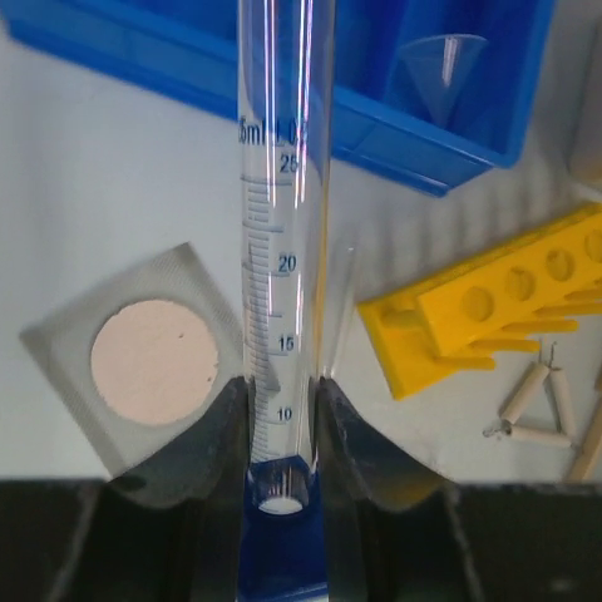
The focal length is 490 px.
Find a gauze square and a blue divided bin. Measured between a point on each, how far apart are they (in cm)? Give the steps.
Gauze square: at (152, 358), depth ≈ 33.4 cm
Blue divided bin: at (133, 63), depth ≈ 30.8 cm
Offset across the image ≈ 18.9 cm
Depth offset = 33.4 - 30.8 = 2.6 cm
Total distance = √(offset across the image² + depth offset²) = √(18.9² + 2.6²) = 19.1 cm
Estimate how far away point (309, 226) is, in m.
0.113
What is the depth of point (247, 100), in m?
0.104
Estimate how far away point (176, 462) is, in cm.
8.0
